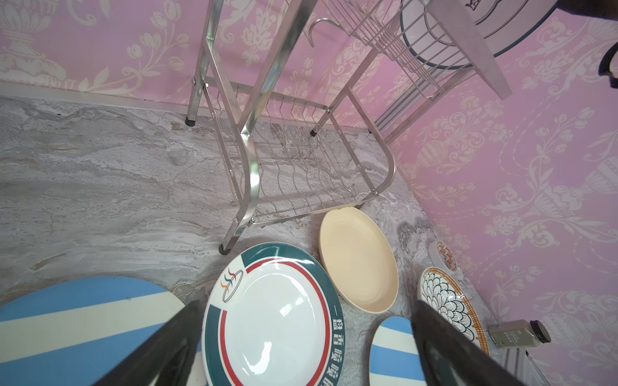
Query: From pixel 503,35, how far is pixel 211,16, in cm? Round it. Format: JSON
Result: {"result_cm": 39}
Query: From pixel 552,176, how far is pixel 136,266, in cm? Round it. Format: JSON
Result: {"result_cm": 90}
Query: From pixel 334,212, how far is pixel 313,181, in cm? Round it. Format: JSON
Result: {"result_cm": 9}
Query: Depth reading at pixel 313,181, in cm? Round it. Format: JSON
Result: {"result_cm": 50}
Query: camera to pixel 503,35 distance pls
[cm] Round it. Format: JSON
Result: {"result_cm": 29}
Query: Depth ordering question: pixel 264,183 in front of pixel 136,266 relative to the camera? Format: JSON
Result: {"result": false}
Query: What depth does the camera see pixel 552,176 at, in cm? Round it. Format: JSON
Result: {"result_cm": 57}
